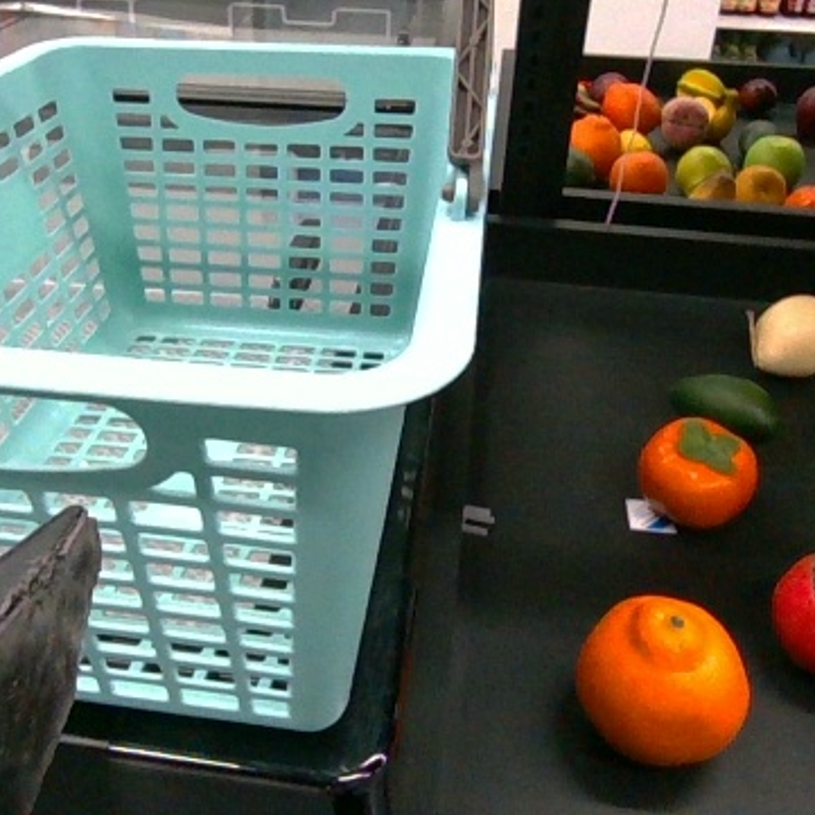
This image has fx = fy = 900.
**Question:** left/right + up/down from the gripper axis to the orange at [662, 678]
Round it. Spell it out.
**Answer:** Right fourteen centimetres, down thirty-one centimetres

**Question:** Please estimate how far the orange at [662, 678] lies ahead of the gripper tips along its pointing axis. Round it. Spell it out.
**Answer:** Twenty-four centimetres

